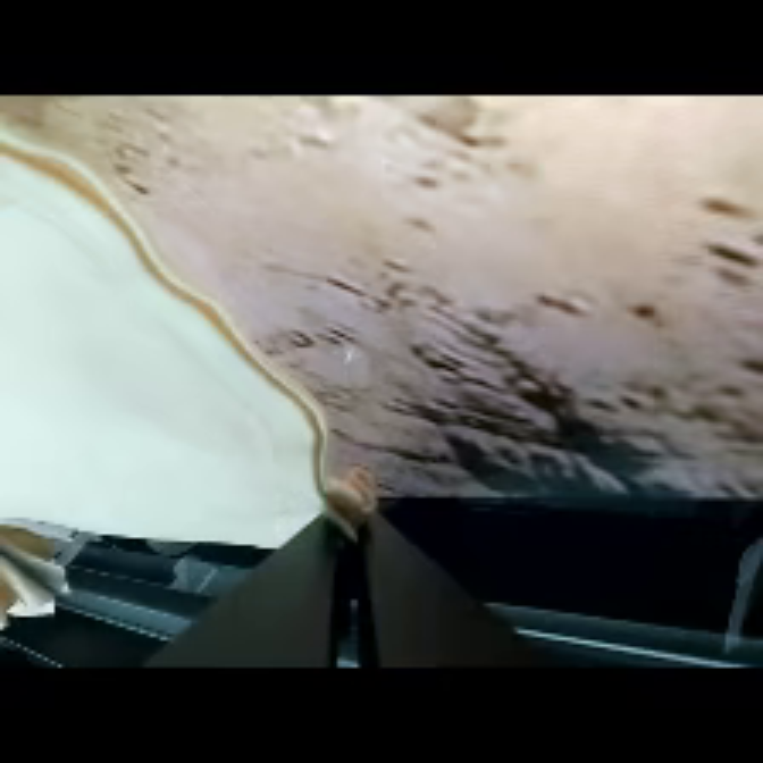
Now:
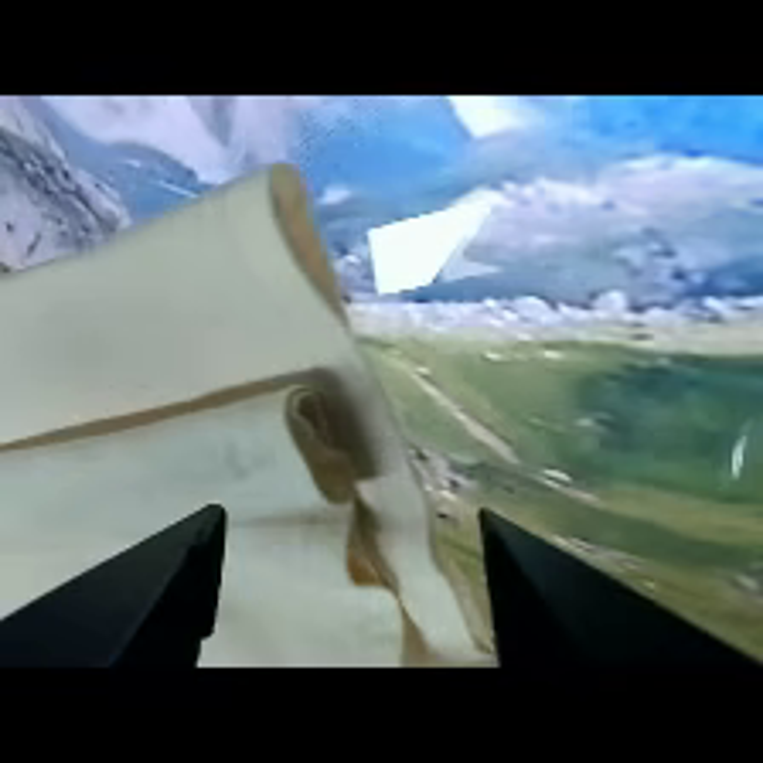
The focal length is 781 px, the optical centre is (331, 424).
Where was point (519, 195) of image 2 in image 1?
out of view
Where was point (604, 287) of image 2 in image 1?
out of view
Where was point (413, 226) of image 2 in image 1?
out of view
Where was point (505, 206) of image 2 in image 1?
out of view
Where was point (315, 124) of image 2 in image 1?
out of view
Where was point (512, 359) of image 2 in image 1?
out of view
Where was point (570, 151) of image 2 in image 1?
out of view
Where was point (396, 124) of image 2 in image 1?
out of view
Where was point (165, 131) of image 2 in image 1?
out of view
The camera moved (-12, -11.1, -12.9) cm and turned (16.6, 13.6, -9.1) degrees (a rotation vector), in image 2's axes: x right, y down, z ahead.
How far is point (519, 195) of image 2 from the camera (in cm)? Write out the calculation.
In image 1: out of view, so can't triangulate
Estimated depth ~ 19.1 cm
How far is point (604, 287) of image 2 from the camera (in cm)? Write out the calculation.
In image 1: out of view, so can't triangulate
Estimated depth ~ 19.1 cm
